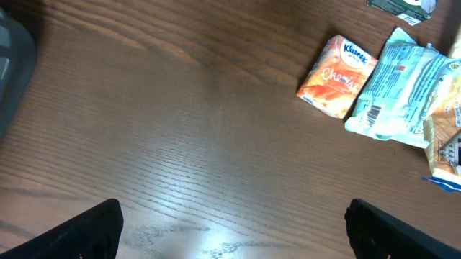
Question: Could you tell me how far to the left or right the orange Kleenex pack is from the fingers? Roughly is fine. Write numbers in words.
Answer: twelve centimetres to the right

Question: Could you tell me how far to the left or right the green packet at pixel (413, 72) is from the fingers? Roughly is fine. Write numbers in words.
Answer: nineteen centimetres to the right

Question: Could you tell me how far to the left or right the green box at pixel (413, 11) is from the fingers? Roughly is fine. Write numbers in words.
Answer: twenty centimetres to the right

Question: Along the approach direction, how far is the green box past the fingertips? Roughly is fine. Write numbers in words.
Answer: twenty-one centimetres

